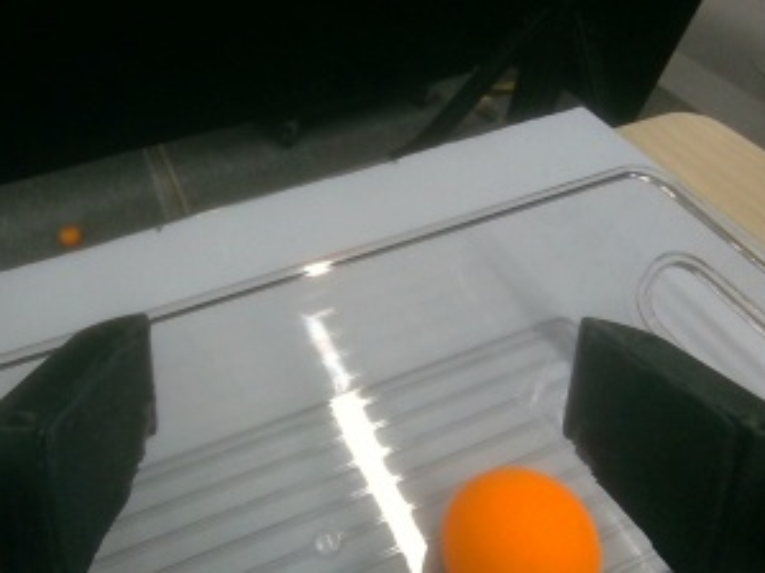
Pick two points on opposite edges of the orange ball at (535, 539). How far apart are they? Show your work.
Physical span ≈ 3.9 cm
Edge pixels: (441, 539), (597, 539)
Apparent span = 597 - 441 = 156 px
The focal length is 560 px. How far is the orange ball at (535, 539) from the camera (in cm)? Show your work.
Depth = focal length * physical span / apparent span = 560 * 3.9 / 156 = 14.0 cm
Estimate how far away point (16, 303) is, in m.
0.24
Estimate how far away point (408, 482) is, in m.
0.18
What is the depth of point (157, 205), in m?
1.22
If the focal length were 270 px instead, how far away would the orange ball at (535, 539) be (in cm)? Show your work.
Depth = focal length * physical span / apparent span = 270 * 3.9 / 156 = 6.8 cm
